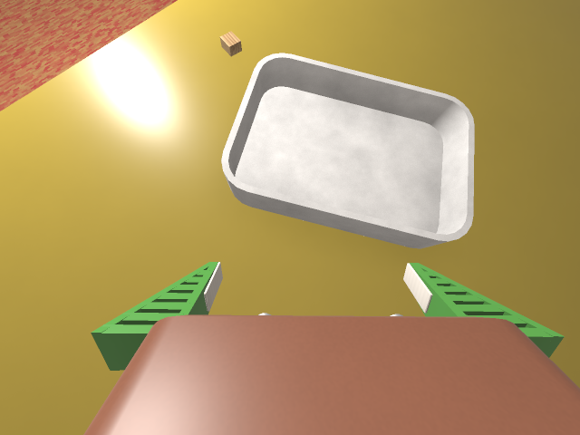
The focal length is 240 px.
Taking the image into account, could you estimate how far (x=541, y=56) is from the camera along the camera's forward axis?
1.164ft

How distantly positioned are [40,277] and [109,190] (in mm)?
98

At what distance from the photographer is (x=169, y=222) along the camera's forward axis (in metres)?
0.243

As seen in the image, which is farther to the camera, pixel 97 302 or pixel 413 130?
pixel 413 130

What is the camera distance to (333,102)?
0.978 feet

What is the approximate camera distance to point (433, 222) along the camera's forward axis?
0.860ft

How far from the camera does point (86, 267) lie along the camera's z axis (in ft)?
0.739

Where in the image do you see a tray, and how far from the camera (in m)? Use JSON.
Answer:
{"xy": [352, 152], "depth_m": 0.280}

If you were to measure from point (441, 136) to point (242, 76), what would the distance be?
261 mm

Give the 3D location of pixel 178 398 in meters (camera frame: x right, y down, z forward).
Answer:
(-0.019, 0.030, 0.040)

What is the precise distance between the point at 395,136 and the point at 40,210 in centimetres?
39.2

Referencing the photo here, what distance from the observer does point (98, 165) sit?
10.04 inches

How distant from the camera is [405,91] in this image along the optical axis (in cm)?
26.6

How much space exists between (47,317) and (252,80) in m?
0.294

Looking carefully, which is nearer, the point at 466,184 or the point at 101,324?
the point at 101,324

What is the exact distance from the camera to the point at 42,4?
3.865ft

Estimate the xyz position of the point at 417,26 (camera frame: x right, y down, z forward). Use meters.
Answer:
(0.189, -0.283, 0.353)

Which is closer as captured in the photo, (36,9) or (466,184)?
(466,184)

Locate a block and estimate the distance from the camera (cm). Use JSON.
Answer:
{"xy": [230, 43], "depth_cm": 29.9}
